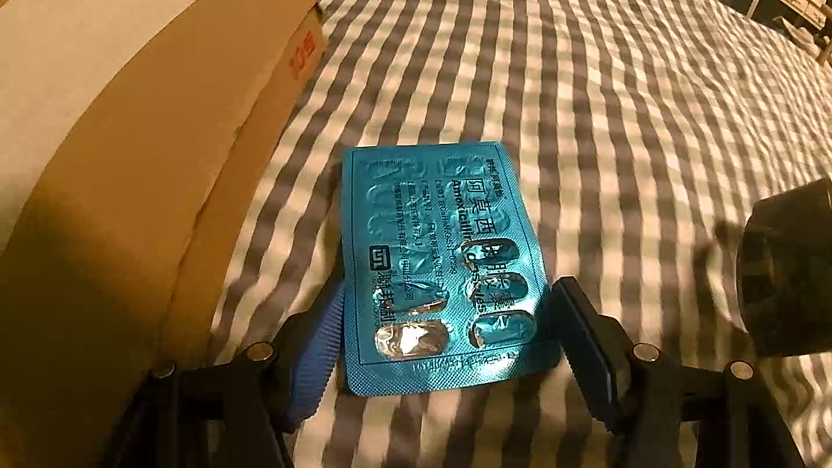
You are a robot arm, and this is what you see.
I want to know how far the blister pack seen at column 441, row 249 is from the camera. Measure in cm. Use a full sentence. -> The blister pack seen at column 441, row 249 has a depth from the camera of 11.6 centimetres.
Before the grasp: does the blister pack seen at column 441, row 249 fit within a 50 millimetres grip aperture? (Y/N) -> N.
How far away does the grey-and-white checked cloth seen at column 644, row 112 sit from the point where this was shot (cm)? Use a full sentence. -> From the lens, the grey-and-white checked cloth seen at column 644, row 112 is about 17.8 centimetres away.
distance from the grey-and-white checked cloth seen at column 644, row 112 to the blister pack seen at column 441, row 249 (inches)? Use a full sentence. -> The segment joining the grey-and-white checked cloth seen at column 644, row 112 and the blister pack seen at column 441, row 249 has a length of 5.6 inches.
